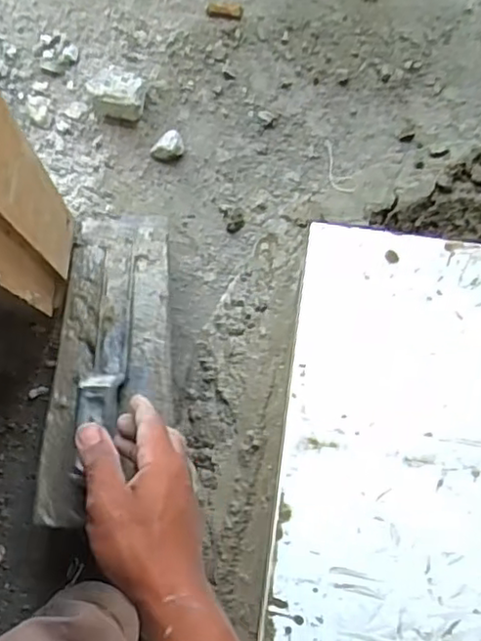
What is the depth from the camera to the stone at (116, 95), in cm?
64.3
